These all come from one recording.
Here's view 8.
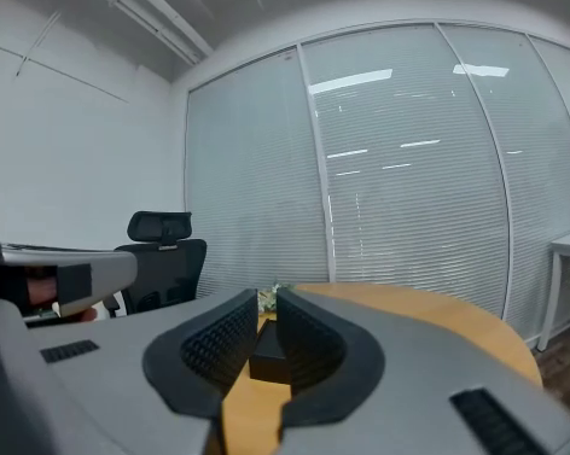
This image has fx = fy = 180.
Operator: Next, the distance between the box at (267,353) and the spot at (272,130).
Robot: approximately 43.3in
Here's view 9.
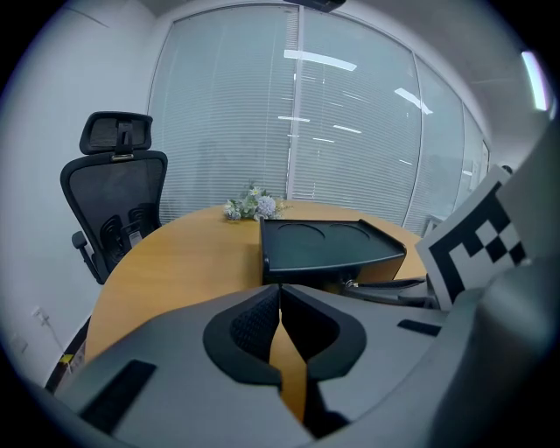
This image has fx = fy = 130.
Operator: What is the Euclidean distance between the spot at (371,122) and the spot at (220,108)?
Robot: approximately 37.2in
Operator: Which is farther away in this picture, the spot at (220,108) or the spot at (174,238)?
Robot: the spot at (220,108)
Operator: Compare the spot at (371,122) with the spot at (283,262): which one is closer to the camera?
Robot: the spot at (283,262)
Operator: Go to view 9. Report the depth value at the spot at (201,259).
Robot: approximately 8.8in
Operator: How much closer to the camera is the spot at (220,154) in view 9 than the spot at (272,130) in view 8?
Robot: 12.9in
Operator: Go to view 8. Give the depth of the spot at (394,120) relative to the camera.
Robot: approximately 32.4in
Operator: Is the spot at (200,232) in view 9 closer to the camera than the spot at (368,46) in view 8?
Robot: yes
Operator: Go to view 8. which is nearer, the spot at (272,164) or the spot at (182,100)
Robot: the spot at (272,164)
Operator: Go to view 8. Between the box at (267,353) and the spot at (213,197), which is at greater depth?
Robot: the spot at (213,197)
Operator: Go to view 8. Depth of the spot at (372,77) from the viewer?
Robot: approximately 32.4in
